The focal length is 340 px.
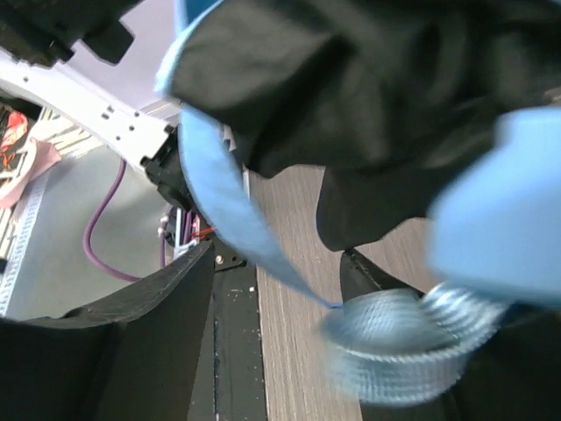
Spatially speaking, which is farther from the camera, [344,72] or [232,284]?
[232,284]

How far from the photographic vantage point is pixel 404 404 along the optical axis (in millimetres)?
72

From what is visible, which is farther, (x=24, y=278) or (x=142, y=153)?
(x=24, y=278)

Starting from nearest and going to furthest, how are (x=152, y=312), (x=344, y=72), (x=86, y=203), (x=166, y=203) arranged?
(x=344, y=72) < (x=152, y=312) < (x=166, y=203) < (x=86, y=203)

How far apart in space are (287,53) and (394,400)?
0.235 ft

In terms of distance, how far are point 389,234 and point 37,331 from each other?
38.7 centimetres

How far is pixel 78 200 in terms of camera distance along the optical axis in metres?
0.649

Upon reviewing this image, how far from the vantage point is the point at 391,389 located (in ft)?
0.242

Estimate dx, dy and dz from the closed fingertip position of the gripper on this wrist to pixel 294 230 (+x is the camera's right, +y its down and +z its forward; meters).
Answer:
(0.019, 0.008, 0.300)

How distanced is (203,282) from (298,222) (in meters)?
0.335

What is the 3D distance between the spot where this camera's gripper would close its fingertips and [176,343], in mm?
66

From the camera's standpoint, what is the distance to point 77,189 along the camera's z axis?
667 mm

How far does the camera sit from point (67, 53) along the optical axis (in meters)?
0.203

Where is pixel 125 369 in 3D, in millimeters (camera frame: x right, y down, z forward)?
(-29, 29, 62)

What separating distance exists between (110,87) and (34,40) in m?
0.541

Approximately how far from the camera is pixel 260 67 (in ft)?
0.181

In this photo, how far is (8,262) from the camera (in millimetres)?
638

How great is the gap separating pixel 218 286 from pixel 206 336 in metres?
0.063

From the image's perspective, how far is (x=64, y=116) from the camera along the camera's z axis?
37.7cm

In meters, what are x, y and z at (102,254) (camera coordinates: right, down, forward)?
(-0.293, 0.073, 0.558)

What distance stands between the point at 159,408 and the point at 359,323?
57 mm

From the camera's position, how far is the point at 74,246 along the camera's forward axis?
592 millimetres

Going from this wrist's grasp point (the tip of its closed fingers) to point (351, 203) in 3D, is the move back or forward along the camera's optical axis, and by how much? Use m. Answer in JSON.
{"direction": "back", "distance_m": 0.071}

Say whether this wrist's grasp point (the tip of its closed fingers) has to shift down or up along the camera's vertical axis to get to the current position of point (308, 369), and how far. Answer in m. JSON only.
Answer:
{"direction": "down", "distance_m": 0.151}

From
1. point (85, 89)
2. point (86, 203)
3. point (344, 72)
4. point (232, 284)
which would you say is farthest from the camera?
point (86, 203)

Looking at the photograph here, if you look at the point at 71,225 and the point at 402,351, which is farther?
the point at 71,225

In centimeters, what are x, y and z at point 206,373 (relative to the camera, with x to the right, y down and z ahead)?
(-8.8, 19.0, 39.8)
